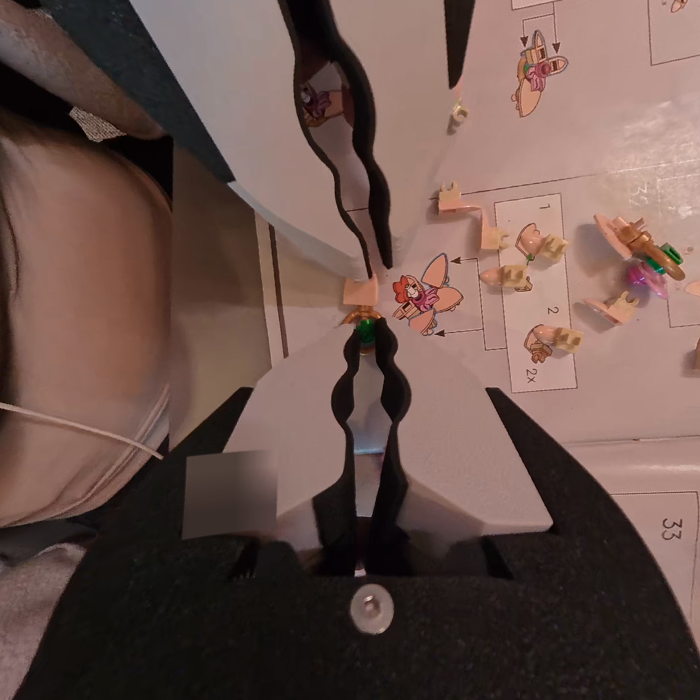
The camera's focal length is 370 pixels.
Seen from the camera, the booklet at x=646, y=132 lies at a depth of 13 cm.
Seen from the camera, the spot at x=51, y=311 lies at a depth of 20 cm.
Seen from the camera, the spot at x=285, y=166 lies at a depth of 10 cm.
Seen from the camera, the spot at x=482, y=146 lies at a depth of 14 cm.
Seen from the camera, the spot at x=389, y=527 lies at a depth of 15 cm.
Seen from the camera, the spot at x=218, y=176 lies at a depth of 9 cm.
